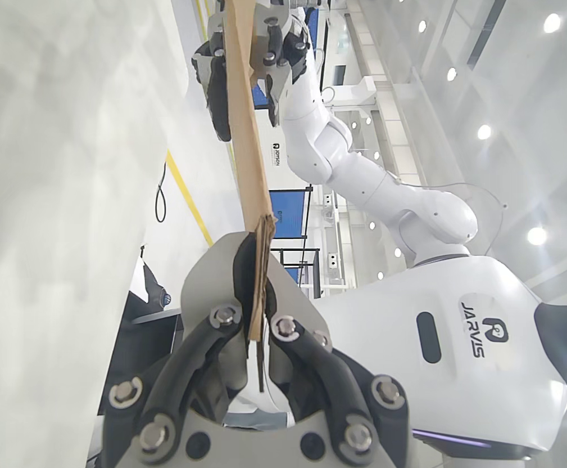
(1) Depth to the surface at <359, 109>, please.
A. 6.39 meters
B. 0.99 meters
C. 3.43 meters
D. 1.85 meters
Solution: A. 6.39 meters
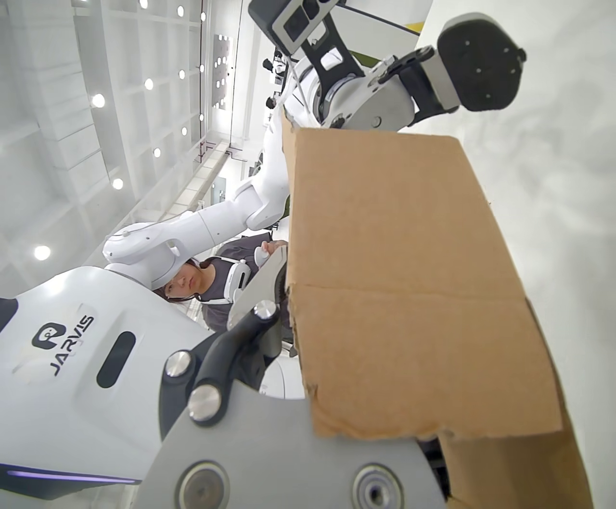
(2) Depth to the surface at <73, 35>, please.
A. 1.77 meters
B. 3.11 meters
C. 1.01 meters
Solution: B. 3.11 meters
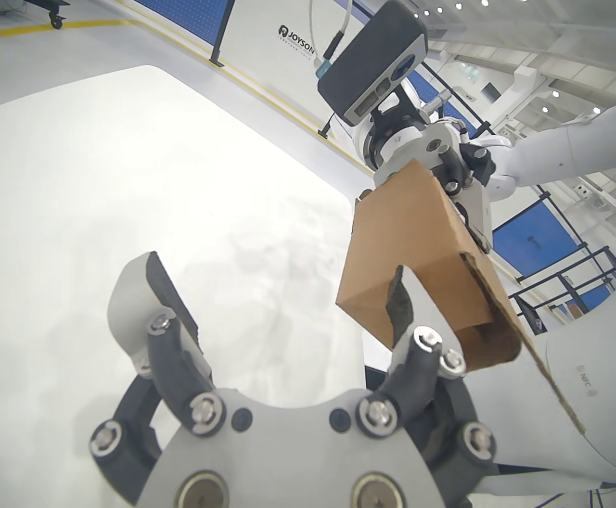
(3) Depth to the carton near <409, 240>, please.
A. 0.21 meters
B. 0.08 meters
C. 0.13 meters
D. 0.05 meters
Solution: C. 0.13 meters
